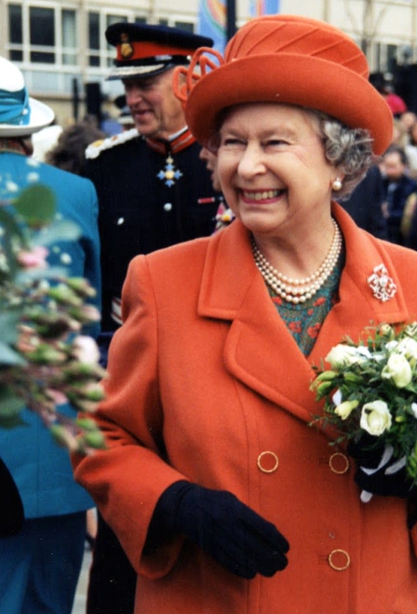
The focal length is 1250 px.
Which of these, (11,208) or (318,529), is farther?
(318,529)

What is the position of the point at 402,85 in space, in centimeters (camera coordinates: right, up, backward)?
(272, 311, -1749)

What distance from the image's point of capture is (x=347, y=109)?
2509 mm

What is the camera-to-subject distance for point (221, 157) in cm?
256

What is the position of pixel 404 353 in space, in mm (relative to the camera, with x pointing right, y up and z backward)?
(353, -84, -2253)

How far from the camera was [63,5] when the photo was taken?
29067mm

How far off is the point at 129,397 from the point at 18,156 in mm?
1420

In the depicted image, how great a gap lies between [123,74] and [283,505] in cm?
251

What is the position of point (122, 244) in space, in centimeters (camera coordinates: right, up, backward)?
(-30, 22, -442)

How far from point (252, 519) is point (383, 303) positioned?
1.90ft

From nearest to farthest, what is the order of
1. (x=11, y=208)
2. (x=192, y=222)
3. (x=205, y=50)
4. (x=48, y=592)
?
(x=11, y=208) → (x=205, y=50) → (x=48, y=592) → (x=192, y=222)

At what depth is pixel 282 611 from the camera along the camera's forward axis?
2.38m

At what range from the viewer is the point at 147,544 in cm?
243

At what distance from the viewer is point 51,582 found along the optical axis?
11.9ft

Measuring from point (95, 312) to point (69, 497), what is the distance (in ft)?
7.38

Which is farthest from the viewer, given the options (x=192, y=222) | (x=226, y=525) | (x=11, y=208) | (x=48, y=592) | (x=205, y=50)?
(x=192, y=222)

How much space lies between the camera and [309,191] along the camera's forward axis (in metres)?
2.54

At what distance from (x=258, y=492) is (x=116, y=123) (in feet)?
32.9

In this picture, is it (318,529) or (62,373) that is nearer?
(62,373)

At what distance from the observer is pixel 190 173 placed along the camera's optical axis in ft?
14.9

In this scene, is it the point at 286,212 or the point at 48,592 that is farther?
the point at 48,592

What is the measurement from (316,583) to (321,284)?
628 millimetres

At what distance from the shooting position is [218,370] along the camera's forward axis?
2.49 m
